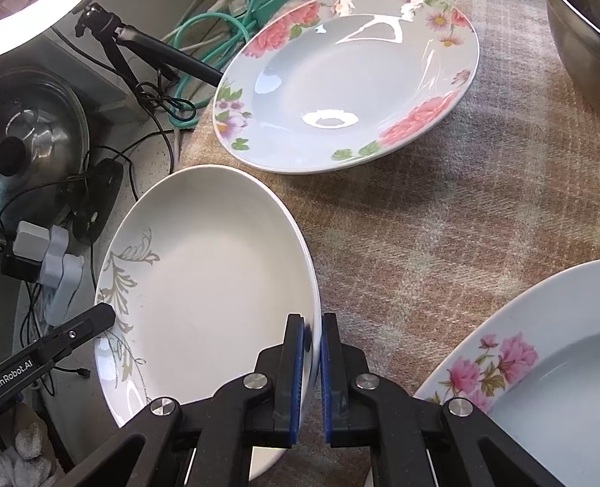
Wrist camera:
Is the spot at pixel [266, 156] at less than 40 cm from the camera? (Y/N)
Y
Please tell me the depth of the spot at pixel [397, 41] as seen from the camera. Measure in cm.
16.9 cm
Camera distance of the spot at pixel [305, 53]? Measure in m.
0.202 m
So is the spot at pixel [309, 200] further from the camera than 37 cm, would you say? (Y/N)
N
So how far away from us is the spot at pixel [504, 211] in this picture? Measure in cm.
12.2 cm
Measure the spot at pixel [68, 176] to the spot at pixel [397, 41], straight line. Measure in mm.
505 mm
